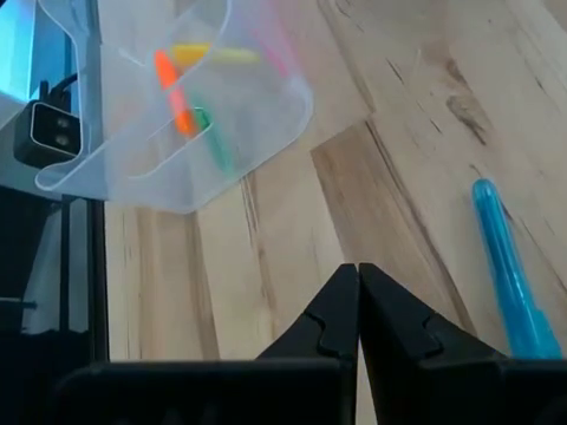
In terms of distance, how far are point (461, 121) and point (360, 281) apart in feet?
0.402

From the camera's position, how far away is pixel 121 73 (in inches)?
14.46

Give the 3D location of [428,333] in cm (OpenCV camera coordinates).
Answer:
(2.5, 2.1, 6.3)

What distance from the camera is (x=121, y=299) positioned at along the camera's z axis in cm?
27.9

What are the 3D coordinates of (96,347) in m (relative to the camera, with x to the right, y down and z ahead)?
(-0.128, 0.094, 0.277)

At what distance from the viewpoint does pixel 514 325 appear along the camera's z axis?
136 millimetres

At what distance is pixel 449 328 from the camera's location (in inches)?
2.54

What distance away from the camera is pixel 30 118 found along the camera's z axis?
1.028 ft

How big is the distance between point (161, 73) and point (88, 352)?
0.696ft

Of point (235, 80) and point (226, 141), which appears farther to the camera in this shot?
point (226, 141)

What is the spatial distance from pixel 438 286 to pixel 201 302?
0.140 meters

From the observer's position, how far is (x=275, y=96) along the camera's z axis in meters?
0.223

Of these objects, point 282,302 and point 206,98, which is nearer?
point 206,98

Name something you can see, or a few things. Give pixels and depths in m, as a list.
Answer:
- blue marker [509,278]: 0.140 m

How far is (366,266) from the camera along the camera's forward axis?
0.328 feet

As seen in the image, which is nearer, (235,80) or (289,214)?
(235,80)

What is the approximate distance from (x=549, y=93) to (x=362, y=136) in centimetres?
8.8

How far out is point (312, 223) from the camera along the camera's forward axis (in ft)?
0.679
